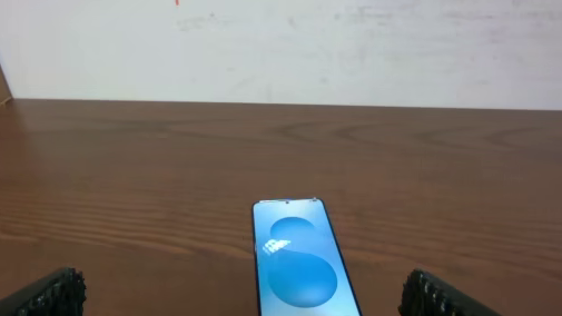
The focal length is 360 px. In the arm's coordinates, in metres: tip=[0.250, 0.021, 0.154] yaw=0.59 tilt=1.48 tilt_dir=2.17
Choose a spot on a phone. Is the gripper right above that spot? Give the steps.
Phone: at (307, 306)
Spot straight below the gripper: below the image
Offset right in the image ≈ 0.042 m
Offset up in the image ≈ 0.110 m
Image right, in the arm's axes = (cos(yaw), sin(yaw)) = (cos(0.59), sin(0.59)) = (0.831, 0.556)
Image up, in the arm's axes = (-sin(yaw), cos(yaw)) = (-0.556, 0.831)
Move = offset right × image right + offset up × image up = 0.042 × (0.831, 0.556) + 0.110 × (-0.556, 0.831) = (-0.026, 0.115) m
Goal = tip + move = (0.250, 0.021) + (-0.026, 0.115) = (0.224, 0.136) m
Distance to move = √((-0.026)² + 0.115²) = 0.118 m
Lined up (within 0.02 m)? 0.118 ≥ 0.02, so no
